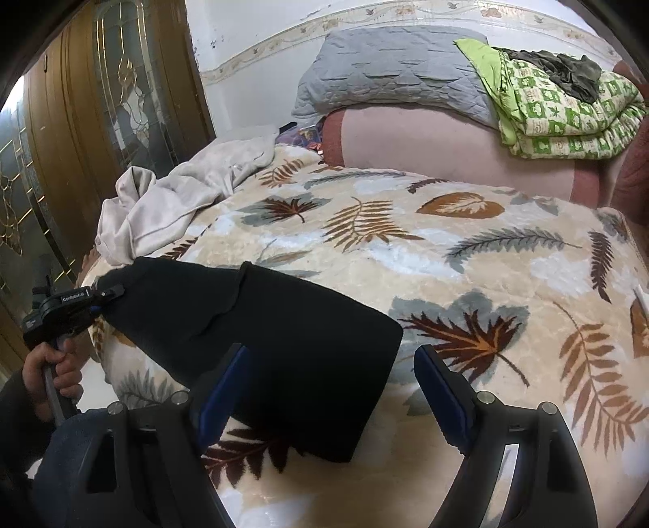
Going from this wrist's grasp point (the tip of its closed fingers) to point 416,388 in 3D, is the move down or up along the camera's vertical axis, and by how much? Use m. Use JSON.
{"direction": "down", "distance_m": 0.047}

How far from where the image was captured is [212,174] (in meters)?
0.557

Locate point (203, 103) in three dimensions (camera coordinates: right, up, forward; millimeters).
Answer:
(-699, 975, 990)

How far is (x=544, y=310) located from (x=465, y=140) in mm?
437

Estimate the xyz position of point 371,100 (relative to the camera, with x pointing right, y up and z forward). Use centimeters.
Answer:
(10.9, 47.0, 52.7)

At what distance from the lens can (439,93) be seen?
1.346 ft

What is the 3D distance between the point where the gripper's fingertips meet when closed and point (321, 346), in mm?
58

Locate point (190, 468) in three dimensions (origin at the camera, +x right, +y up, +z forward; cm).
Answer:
(-3.6, -4.9, 4.4)

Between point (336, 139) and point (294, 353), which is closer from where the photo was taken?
point (294, 353)

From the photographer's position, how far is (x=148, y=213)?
404 mm

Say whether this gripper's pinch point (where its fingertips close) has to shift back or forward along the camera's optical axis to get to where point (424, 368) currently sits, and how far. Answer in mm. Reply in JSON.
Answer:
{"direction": "back", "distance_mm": 26}

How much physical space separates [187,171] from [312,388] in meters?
0.760

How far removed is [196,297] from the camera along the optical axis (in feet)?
0.822

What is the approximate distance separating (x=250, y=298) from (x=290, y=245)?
0.139 metres

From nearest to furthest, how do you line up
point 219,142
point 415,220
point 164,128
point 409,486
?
point 409,486 < point 415,220 < point 219,142 < point 164,128

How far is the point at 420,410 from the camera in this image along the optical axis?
15.9cm

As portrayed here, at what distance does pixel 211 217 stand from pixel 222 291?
0.290 m

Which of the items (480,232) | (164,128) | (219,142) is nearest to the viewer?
(480,232)

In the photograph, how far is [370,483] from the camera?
12.4 cm

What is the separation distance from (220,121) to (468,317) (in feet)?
4.929

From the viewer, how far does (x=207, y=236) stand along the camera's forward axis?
1.244ft

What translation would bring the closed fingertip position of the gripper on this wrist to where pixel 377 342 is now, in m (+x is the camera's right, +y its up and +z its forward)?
(0.035, -0.011, 0.059)

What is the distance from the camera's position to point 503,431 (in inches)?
2.09

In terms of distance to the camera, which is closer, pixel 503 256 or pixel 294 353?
pixel 294 353

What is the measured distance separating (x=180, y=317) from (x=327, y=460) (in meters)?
0.200

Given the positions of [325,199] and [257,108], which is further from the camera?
[257,108]

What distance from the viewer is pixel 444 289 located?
0.802 feet
